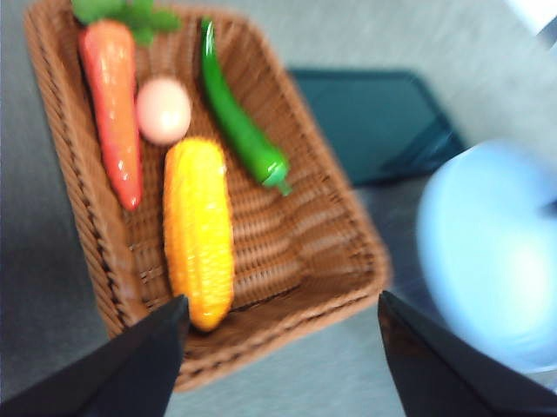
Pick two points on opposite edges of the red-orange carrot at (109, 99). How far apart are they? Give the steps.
Real span ≈ 12.7 cm
Edges: (105, 20), (114, 191)
Span in the image = √((114 − 105)² + (191 − 20)²) = 171 px
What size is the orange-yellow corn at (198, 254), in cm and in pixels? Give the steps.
Real span ≈ 13.5 cm
Edges: (192, 138), (203, 330)
Span in the image = √((203 − 192)² + (330 − 138)²) = 192 px
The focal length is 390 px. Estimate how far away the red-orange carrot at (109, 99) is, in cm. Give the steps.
Distance = focal length × real span ÷ span in the image = 390 × 12.7 ÷ 171 = 29.0 cm
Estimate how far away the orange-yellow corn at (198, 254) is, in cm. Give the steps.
Distance = focal length × real span ÷ span in the image = 390 × 13.5 ÷ 192 = 27.4 cm
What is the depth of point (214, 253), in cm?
25.9
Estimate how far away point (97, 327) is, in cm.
25.9
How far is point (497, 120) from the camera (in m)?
0.603
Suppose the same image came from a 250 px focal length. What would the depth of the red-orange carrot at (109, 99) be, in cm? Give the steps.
Distance = focal length × real span ÷ span in the image = 250 × 12.7 ÷ 171 = 18.6 cm
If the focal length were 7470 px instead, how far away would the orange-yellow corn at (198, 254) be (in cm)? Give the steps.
Distance = focal length × real span ÷ span in the image = 7470 × 13.5 ÷ 192 = 525.2 cm
